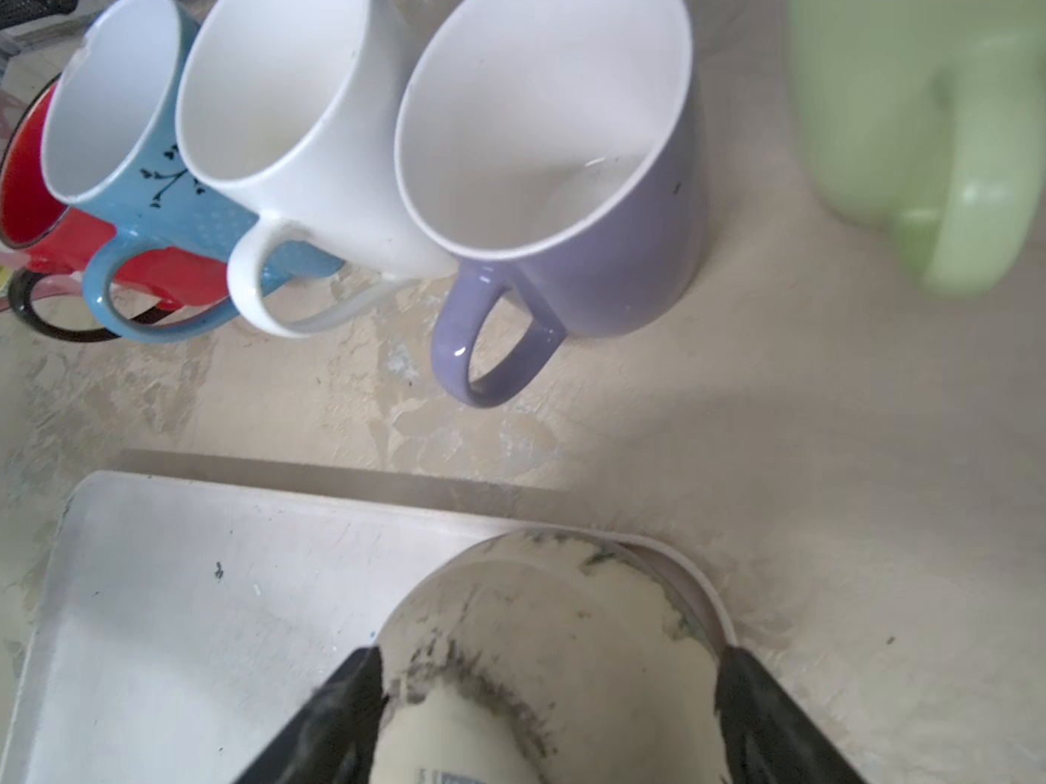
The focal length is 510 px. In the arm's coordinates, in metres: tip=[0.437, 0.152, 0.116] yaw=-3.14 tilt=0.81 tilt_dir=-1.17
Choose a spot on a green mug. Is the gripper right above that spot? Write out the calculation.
Green mug: at (950, 55)
Spot straight below the gripper: (560, 675)
Error right in the image ≈ 0.083 m
Error up in the image ≈ 0.107 m
Image right, in the arm's axes = (cos(yaw), sin(yaw)) = (cos(-3.14), sin(-3.14)) = (-1.000, -0.002)
Image up, in the arm's axes = (-sin(yaw), cos(yaw)) = (0.002, -1.000)
Move = error right * image right + error up * image up = 0.083 * (-1.000, -0.002) + 0.107 * (0.002, -1.000) = (-0.083, -0.107) m
Target = tip + move = (0.437, 0.152) + (-0.083, -0.107) = (0.354, 0.045) m
Length of the move = sqrt((-0.083)^2 + (-0.107)^2) = 0.135 m
Lined up (within 0.02 m)? 0.135 >= 0.02, so no
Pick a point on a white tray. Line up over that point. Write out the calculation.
White tray: at (177, 660)
Spot straight below the gripper: (560, 675)
Error right in the image ≈ -0.244 m
Error up in the image ≈ -0.030 m, after correcting for the viewing angle (in raw pixels, the point is above the landing spot)
Image right, in the arm's axes = (cos(yaw), sin(yaw)) = (cos(-3.14), sin(-3.14)) = (-1.000, -0.002)
Image up, in the arm's axes = (-sin(yaw), cos(yaw)) = (0.002, -1.000)
Move = error right * image right + error up * image up = -0.244 * (-1.000, -0.002) + (-0.030) * (0.002, -1.000) = (0.244, 0.030) m
Target = tip + move = (0.437, 0.152) + (0.244, 0.030) = (0.681, 0.182) m
Length of the move = sqrt(0.244^2 + 0.030^2) = 0.246 m
Lined up before moving (within 0.02 m)? 0.246 >= 0.02, so no
